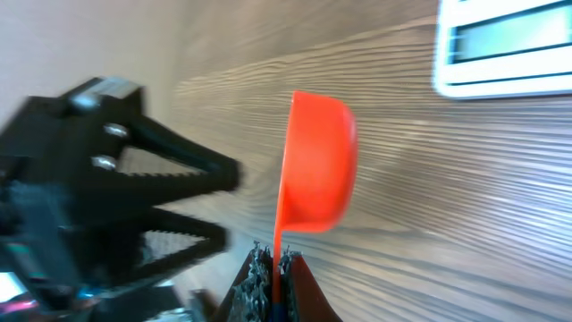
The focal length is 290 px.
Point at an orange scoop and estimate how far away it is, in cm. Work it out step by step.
Location: (320, 148)
Edges: (279, 196), (346, 205)
Size in the image = √((346 - 279)² + (205 - 196)²) = 68 px
Physical size ≈ 2.3 cm
Distance = focal length · physical size / size in the image = 290 · 2.3 / 68 = 9.8 cm
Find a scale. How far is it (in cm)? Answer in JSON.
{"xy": [503, 54], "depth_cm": 16.8}
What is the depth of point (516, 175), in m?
0.168
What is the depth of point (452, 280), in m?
0.185
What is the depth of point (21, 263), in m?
0.120
